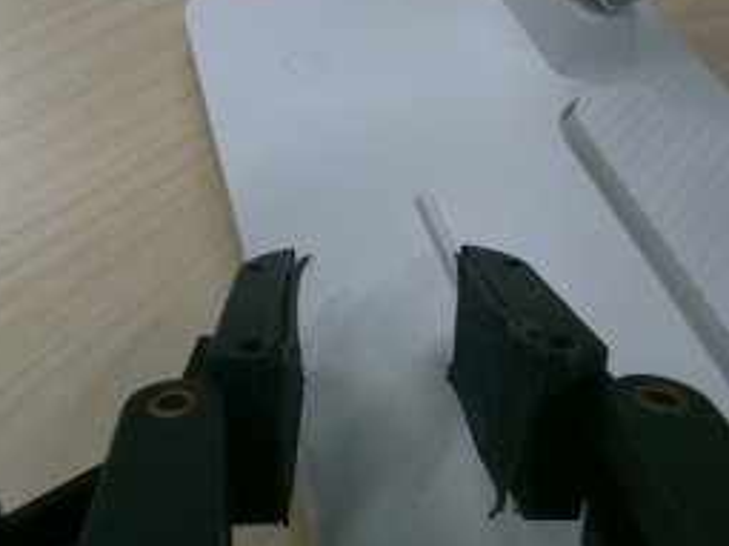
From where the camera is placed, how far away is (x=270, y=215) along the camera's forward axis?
0.134 meters

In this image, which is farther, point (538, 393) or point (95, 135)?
point (95, 135)

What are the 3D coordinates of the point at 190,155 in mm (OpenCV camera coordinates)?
(-45, -30, 156)

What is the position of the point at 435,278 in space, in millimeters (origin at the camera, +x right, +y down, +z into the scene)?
(14, 1, 127)

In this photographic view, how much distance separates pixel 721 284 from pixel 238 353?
3.97 inches

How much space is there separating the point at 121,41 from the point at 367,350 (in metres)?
0.128

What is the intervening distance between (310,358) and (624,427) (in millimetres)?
56

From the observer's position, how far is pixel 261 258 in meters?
0.098

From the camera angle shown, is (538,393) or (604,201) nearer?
(538,393)

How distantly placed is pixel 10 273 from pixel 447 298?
0.314 feet

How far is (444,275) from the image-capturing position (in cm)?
12.8

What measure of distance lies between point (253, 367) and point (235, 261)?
0.064 meters

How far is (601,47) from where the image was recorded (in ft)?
0.553

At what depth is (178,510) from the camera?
0.178 ft

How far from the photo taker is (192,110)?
0.164 metres

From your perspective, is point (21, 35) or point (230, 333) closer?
point (230, 333)

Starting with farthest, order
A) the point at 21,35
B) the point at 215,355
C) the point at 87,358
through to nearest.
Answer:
the point at 21,35 → the point at 87,358 → the point at 215,355

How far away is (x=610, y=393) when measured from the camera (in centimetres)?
7.1

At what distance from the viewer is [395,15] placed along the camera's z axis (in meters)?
0.180

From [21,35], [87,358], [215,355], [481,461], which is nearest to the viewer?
[215,355]

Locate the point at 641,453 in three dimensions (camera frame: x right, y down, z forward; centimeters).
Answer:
(2.7, 1.8, 6.3)

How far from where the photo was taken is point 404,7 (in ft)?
0.597

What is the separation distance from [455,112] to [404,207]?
0.039 m
